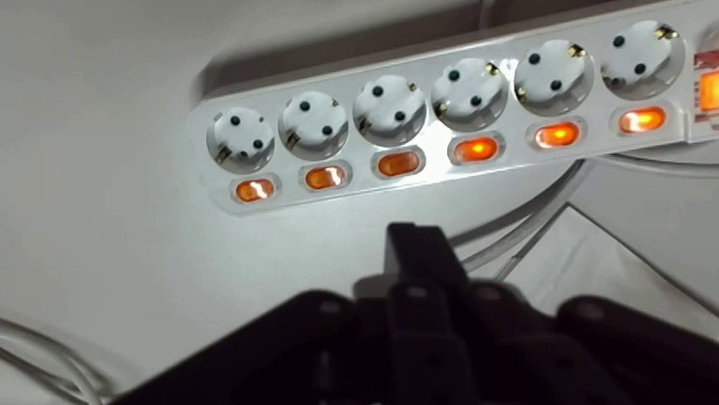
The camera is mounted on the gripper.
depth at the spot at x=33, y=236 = 16.1 in
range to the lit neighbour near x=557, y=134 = 13.4 in
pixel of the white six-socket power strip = x=512, y=97
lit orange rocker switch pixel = x=476, y=149
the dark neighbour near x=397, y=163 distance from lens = 13.8 in
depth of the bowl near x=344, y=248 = not in the image
